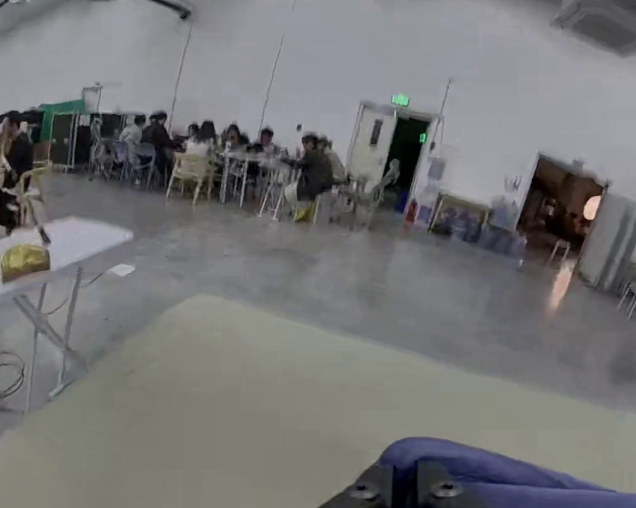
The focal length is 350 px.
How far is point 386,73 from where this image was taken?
6211 millimetres

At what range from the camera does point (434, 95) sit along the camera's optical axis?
604.5 centimetres

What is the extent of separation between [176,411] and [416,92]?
22.070ft

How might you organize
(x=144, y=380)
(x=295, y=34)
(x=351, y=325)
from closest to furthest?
(x=144, y=380) < (x=351, y=325) < (x=295, y=34)

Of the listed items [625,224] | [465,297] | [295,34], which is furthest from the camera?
[295,34]

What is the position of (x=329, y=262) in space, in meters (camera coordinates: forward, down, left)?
(3.674, 0.088, -0.113)

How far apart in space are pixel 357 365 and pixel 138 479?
0.725 m

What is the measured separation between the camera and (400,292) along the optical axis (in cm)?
320.2

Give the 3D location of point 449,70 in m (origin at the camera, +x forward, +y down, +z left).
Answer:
(5.827, -3.564, -2.237)

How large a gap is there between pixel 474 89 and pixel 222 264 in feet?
18.084

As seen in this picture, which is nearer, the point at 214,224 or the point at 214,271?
the point at 214,271

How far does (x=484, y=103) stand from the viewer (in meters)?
5.759

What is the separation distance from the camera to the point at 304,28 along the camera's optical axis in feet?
21.145

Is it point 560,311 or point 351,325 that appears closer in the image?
point 351,325

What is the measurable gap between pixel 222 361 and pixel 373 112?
6.419m

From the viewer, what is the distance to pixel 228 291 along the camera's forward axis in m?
2.663

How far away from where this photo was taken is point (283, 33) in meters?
6.601

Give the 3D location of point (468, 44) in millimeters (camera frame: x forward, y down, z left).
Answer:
(5572, -4102, -2535)

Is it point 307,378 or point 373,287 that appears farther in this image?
point 373,287

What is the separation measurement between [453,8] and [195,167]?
5423 mm

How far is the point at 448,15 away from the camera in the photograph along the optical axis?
18.123 feet

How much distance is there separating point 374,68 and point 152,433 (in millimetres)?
6982

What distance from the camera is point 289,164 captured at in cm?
490.5
